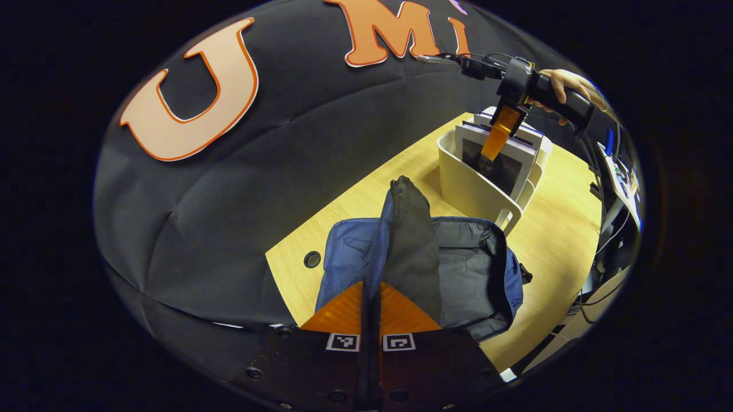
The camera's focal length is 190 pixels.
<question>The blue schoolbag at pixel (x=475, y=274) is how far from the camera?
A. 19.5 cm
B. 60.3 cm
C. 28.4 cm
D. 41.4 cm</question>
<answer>C. 28.4 cm</answer>
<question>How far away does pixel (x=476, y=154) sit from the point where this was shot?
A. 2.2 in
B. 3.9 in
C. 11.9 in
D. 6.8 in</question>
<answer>C. 11.9 in</answer>
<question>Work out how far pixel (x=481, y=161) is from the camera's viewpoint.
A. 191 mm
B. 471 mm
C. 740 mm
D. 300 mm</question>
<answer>D. 300 mm</answer>
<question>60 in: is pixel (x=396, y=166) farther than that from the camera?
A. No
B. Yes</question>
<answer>A. No</answer>
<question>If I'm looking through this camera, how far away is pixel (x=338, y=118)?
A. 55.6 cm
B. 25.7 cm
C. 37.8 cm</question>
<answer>C. 37.8 cm</answer>
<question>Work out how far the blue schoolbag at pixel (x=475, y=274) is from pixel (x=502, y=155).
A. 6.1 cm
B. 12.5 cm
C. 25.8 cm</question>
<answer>C. 25.8 cm</answer>
